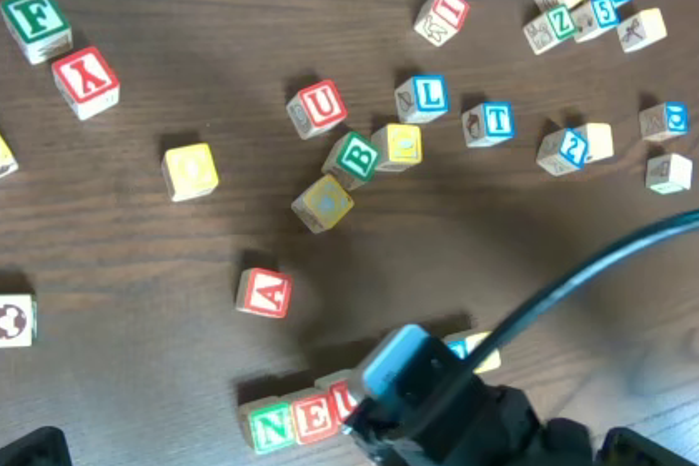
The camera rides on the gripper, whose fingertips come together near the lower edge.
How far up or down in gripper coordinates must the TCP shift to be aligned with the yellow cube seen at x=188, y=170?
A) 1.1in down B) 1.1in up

A

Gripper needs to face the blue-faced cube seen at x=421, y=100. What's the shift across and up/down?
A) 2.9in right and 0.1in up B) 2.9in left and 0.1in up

A

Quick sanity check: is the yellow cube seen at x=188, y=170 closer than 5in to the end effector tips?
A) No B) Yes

A

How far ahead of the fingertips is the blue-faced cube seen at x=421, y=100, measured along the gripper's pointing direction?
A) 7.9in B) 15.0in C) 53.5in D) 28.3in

B

